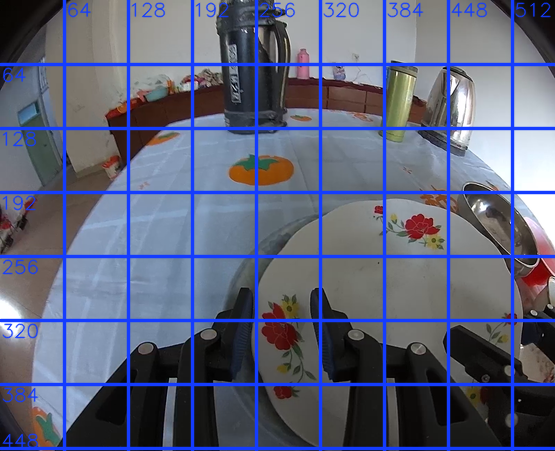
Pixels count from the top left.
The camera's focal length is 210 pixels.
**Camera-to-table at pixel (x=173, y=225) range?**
209 mm

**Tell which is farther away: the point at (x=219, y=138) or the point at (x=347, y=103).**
The point at (x=347, y=103)

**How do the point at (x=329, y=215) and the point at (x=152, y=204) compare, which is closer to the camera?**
The point at (x=329, y=215)

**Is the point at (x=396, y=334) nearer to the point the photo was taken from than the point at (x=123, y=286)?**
Yes

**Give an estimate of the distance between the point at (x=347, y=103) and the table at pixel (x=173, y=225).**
2176 mm

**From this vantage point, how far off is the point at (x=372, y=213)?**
151 mm

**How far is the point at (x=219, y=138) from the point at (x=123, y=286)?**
329 mm

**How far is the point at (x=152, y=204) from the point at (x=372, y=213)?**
251 mm

